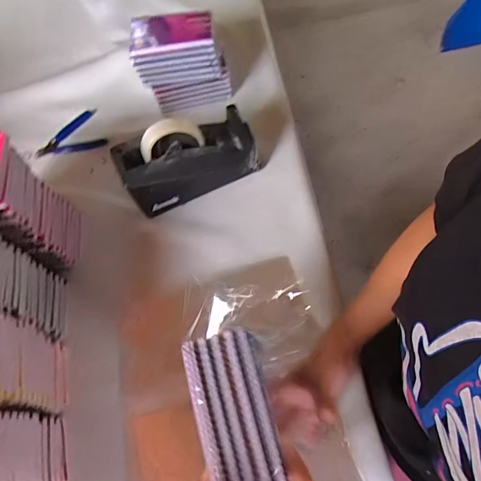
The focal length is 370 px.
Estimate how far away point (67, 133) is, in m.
0.657
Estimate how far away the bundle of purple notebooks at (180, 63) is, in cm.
63.1
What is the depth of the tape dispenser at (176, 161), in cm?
55.6
